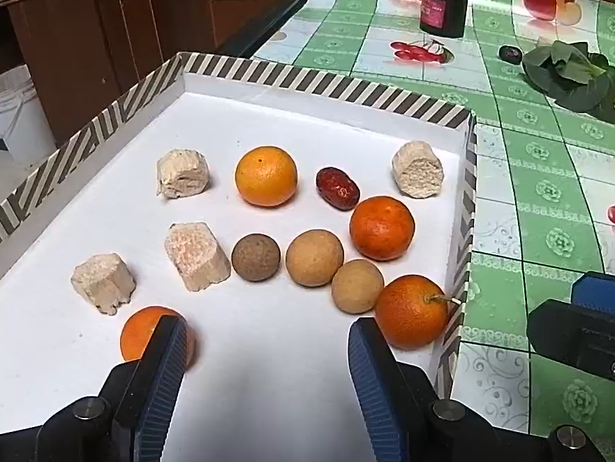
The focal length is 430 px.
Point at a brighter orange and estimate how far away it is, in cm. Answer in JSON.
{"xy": [264, 171], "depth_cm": 22.7}
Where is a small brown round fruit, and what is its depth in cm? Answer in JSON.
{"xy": [315, 253], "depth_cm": 19.4}
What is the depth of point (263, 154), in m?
0.230
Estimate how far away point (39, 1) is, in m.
1.173
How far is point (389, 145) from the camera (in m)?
0.283
